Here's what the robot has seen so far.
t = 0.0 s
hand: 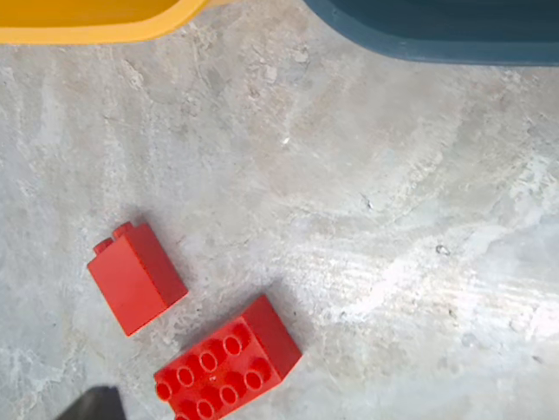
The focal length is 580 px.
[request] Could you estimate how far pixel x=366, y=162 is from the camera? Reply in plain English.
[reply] The depth is 236 millimeters.
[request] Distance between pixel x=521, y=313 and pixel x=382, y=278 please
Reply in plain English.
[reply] My estimate is 57 millimeters.
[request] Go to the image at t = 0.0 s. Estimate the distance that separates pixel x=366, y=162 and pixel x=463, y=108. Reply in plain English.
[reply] Around 46 millimeters, point to point.
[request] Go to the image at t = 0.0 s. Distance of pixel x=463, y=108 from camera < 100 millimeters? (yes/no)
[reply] No
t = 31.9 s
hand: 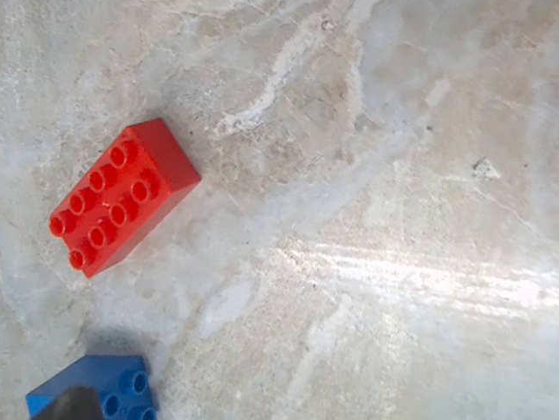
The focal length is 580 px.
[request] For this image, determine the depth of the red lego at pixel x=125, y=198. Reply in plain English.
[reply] I'd estimate 253 millimeters.
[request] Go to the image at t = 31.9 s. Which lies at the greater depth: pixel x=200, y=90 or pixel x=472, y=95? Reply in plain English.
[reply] Pixel x=200, y=90 lies farther out.
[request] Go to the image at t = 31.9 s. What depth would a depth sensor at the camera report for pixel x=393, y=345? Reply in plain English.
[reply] About 230 millimeters from the camera.
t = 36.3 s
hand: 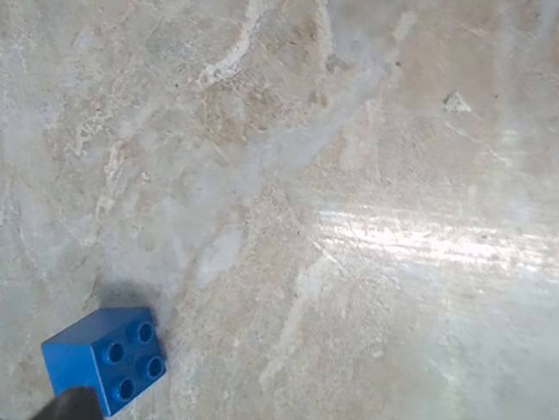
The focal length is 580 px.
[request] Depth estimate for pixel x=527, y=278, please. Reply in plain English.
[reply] The camera is 185 millimeters from pixel x=527, y=278.
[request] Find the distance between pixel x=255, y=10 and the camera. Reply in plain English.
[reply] It's roughly 215 millimeters from the lens.
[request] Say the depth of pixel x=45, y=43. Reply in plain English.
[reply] 293 millimeters.
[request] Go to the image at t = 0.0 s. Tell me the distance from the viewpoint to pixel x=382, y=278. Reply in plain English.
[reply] Looks like 248 millimeters.
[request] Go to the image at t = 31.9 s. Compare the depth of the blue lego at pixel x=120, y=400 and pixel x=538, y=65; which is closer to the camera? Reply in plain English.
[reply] Pixel x=538, y=65 is nearer the lens.
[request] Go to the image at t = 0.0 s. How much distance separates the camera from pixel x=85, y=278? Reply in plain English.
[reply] 338 millimeters, roughly.
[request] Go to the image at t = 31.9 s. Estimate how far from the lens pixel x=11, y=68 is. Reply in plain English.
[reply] 298 millimeters or so.
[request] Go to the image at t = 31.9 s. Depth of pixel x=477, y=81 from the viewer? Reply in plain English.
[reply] I'd estimate 183 millimeters.
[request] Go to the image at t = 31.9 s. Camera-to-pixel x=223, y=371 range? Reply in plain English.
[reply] That's 278 millimeters.
